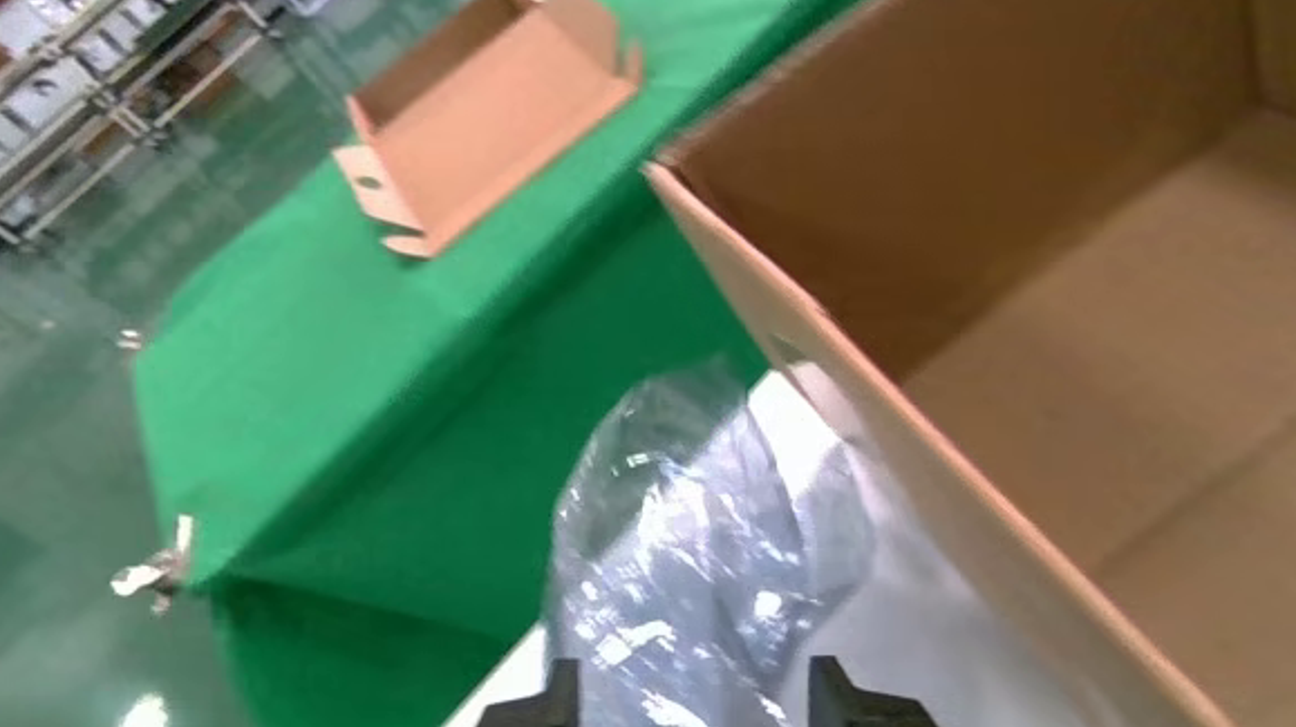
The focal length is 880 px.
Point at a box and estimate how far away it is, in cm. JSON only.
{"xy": [518, 72], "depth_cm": 88.8}
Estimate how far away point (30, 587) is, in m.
2.720
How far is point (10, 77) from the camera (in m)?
5.412
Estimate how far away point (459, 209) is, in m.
0.803
